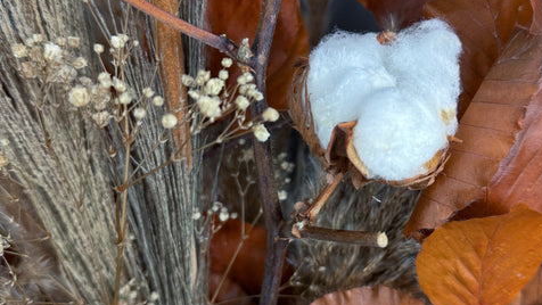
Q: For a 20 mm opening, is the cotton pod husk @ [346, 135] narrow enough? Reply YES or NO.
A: NO
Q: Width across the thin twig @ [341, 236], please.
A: ~4 mm
